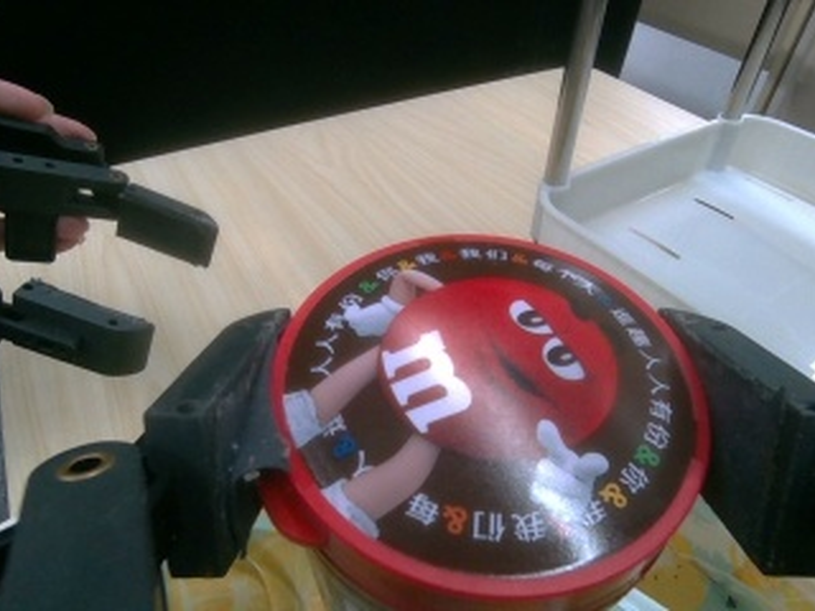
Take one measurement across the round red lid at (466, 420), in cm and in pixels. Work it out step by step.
Physical size ≈ 6.0 cm
Endpoints: (278, 420), (704, 420)
Apparent size = 704 - 278 = 426 px
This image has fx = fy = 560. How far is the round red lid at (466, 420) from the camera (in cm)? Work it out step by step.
Distance from the camera = focal length * physical size / apparent size = 560 * 6.0 / 426 = 7.9 cm
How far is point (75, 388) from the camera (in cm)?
27.8
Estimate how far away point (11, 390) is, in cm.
27.6
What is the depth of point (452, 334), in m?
0.086
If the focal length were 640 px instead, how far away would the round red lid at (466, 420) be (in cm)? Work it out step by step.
Distance from the camera = focal length * physical size / apparent size = 640 * 6.0 / 426 = 9.0 cm
